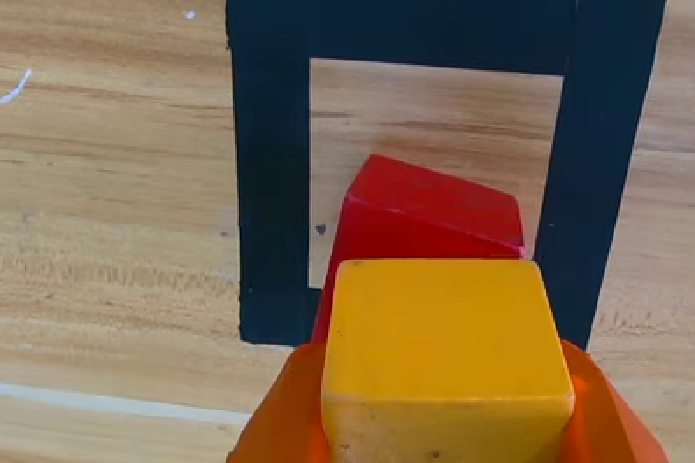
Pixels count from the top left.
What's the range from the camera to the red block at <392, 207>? 5.7 in
